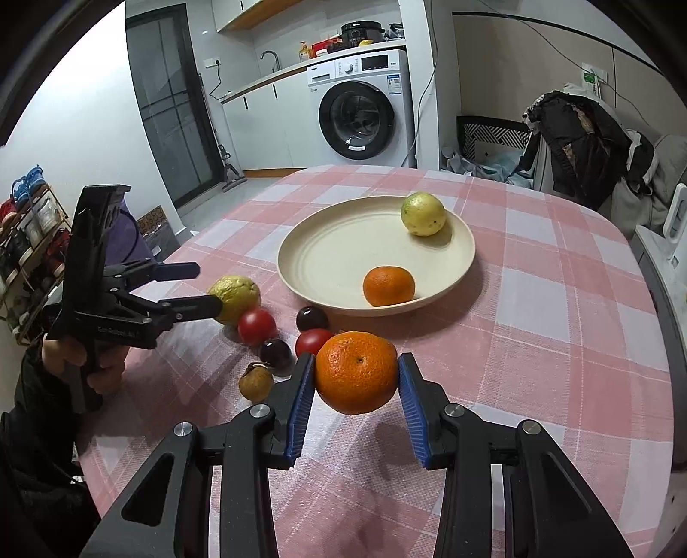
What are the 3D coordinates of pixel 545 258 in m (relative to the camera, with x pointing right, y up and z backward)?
(0.210, 0.042, -0.232)

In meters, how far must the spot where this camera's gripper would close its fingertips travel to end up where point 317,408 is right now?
0.054

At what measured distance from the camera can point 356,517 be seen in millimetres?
104

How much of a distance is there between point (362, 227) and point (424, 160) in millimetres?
1342

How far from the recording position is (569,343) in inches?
6.17

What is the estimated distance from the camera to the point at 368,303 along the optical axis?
0.216m

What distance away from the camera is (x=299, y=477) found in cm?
12.5

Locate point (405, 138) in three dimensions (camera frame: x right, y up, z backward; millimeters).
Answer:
(284, 897, -1289)

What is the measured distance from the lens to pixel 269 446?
6.4 centimetres

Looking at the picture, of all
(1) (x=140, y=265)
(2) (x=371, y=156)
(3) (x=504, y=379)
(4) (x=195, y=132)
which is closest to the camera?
(3) (x=504, y=379)

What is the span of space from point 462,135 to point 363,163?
892 mm

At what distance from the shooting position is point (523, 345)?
16.7cm

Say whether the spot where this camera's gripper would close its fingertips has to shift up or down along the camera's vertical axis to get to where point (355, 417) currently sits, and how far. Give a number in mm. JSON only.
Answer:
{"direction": "down", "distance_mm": 39}

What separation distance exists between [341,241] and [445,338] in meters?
0.160

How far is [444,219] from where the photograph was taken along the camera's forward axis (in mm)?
256

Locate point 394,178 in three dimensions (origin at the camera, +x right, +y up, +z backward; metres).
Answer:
(0.069, 0.206, -0.427)

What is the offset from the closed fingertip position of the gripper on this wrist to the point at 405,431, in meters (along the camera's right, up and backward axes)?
(0.029, -0.044, -0.012)

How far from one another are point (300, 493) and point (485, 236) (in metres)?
0.300

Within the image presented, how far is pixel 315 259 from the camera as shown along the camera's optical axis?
269mm

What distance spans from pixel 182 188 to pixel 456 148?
2.610m

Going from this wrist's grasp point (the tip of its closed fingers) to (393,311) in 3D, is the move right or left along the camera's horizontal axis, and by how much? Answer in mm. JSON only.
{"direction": "right", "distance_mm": 26}

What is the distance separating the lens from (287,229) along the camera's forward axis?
1.114ft

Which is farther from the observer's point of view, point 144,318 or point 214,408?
point 214,408

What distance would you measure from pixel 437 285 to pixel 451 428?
0.162 meters

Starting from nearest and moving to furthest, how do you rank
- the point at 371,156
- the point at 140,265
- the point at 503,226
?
the point at 140,265 → the point at 503,226 → the point at 371,156

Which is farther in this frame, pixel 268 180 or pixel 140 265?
pixel 268 180

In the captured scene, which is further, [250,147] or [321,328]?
[250,147]
